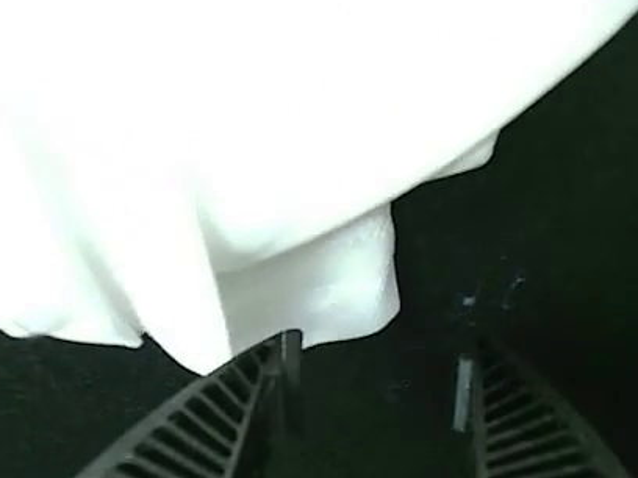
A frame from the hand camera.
the spot at 16,191 depth estimate:
141 millimetres
the spot at 335,67 distance from lens:
132 millimetres
lens-to-spot at 419,313 distance:
158 millimetres
depth at the spot at 605,211:
145 millimetres
3D dist the spot at 335,67 to the spot at 419,313:
58 millimetres
